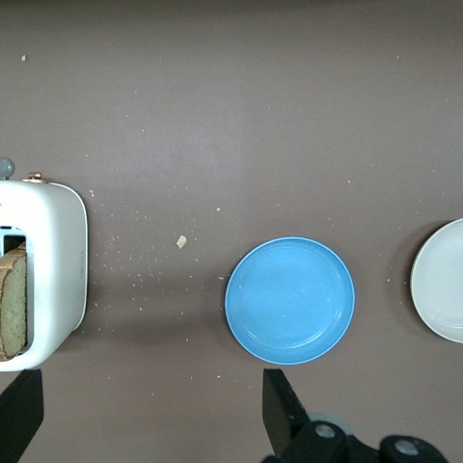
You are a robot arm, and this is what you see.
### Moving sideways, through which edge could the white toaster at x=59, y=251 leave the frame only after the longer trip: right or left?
right

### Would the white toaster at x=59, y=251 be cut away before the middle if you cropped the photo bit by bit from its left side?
yes

